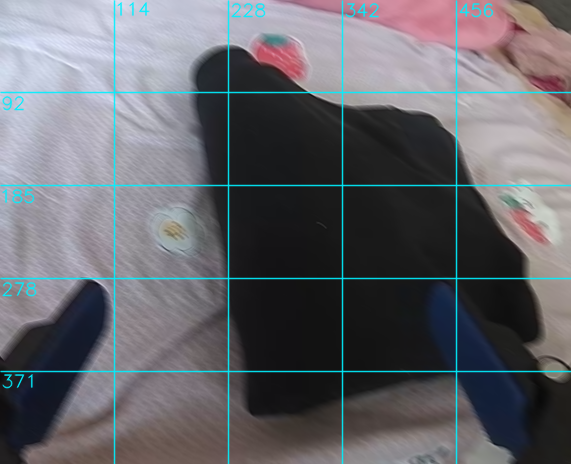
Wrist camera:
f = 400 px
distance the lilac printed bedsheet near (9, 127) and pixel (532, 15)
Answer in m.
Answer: 1.502 m.
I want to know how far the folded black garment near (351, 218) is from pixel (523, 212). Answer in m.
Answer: 0.287 m.
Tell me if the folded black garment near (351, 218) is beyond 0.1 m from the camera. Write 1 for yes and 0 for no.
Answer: 1
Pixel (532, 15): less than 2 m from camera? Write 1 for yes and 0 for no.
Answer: 1
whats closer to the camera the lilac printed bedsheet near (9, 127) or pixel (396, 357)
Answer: Pixel (396, 357).
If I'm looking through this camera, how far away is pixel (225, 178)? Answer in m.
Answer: 0.222 m.
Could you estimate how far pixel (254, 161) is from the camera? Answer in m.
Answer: 0.220 m.
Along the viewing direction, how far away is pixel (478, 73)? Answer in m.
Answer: 0.572 m.
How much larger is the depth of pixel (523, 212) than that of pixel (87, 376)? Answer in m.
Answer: 0.216 m.
